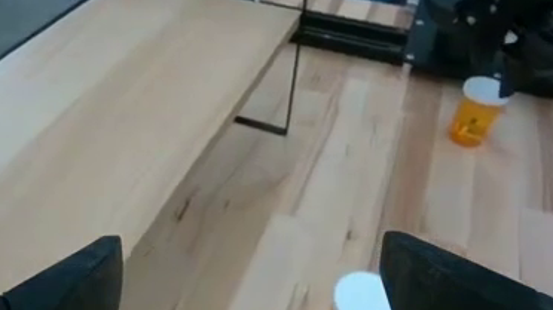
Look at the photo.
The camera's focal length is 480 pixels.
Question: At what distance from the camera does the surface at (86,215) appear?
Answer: 25.3cm.

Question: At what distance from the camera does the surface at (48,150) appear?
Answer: 28.9cm.

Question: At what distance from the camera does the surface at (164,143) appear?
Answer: 30.5cm.

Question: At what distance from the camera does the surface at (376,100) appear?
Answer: 63.0cm.

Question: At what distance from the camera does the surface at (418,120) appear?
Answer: 60.5cm.

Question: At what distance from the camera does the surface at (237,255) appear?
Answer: 42.4cm.

